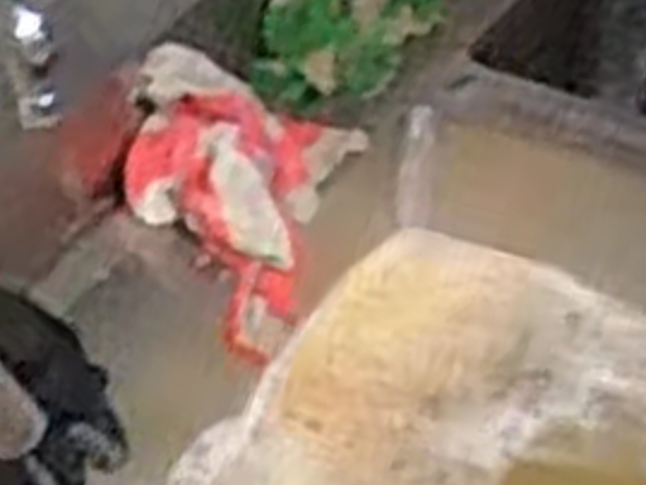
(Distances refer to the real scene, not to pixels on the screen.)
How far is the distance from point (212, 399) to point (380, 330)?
144mm

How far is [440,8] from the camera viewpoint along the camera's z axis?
3.684ft

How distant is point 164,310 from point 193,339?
21 millimetres

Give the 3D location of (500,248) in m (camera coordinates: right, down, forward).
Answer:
(0.105, 0.004, 1.107)

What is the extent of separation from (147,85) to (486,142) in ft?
0.71

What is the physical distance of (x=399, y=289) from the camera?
1066 mm

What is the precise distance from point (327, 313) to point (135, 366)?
0.17 meters

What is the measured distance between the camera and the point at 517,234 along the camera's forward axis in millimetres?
1100

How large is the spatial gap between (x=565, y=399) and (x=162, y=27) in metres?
0.29

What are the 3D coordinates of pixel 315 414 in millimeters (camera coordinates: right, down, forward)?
(-4, 90, 975)

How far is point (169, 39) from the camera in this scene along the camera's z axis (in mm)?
936

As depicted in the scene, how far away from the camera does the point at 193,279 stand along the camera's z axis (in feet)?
2.98

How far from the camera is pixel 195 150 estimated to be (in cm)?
92.5

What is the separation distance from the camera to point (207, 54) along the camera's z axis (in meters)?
0.95

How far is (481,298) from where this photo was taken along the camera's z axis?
41.73 inches

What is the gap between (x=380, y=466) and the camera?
93.1cm

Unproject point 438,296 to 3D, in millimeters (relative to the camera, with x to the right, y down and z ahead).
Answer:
(65, 31, 1060)
